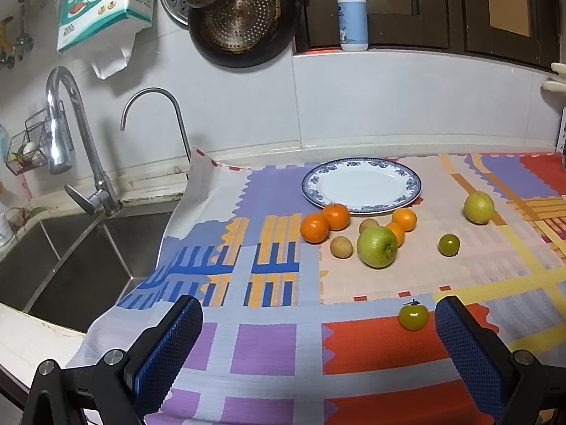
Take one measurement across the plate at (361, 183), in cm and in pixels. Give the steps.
Physical size ≈ 21.8 cm
Opposite edges: (301, 187), (422, 187)
Size in the image = 422 − 301 = 121 px
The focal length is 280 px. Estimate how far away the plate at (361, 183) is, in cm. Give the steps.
Distance from the camera = focal length × physical size / size in the image = 280 × 21.8 / 121 = 50.4 cm
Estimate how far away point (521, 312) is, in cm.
24.3
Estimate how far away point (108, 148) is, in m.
0.584
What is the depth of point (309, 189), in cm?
49.8
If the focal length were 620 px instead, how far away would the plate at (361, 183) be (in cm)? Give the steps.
Distance from the camera = focal length × physical size / size in the image = 620 × 21.8 / 121 = 111.7 cm
